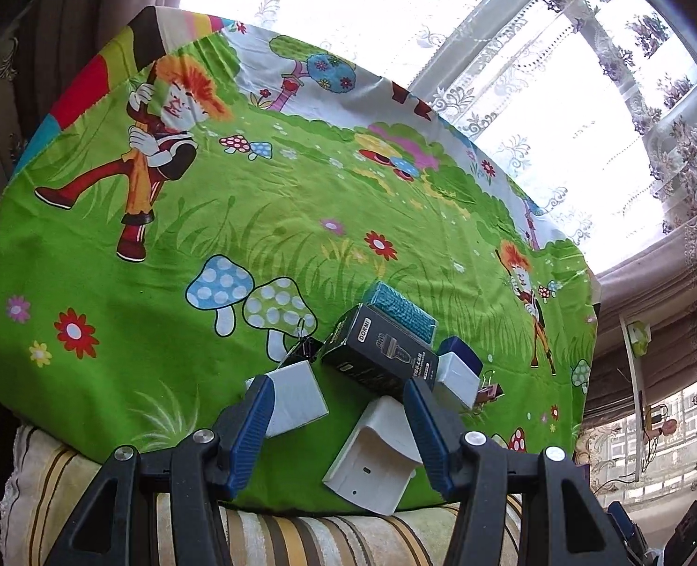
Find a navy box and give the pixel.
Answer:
[460,351]

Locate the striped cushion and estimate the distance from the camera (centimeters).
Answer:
(296, 548), 10.8 centimeters

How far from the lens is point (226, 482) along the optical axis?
58 mm

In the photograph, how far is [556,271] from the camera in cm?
52.1

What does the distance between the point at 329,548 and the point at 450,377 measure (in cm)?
16.0

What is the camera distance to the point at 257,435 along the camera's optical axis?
3.40 inches

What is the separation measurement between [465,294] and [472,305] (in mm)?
17

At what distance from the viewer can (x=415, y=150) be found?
47.7 centimetres

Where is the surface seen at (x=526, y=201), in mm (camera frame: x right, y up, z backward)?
(451, 214, -614)

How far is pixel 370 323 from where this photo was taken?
20.4cm

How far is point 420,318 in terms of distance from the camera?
24.7 centimetres

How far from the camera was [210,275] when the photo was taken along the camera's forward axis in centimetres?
20.2

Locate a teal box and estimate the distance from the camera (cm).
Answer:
(404,312), 24.1 cm

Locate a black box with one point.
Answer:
[380,356]

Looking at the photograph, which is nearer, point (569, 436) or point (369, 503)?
point (369, 503)

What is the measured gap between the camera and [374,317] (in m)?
0.21

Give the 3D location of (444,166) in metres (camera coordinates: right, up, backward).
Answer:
(0.182, 0.223, -0.497)

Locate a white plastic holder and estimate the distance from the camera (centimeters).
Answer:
[375,459], 19.3 centimeters

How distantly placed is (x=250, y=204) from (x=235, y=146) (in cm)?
9.3

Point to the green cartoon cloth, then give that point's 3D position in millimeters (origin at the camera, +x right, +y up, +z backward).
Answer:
(249, 225), at (-86, 51, -239)

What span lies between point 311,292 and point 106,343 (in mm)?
166

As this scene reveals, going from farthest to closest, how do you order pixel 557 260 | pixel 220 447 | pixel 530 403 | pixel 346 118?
1. pixel 557 260
2. pixel 346 118
3. pixel 530 403
4. pixel 220 447

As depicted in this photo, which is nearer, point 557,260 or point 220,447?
point 220,447
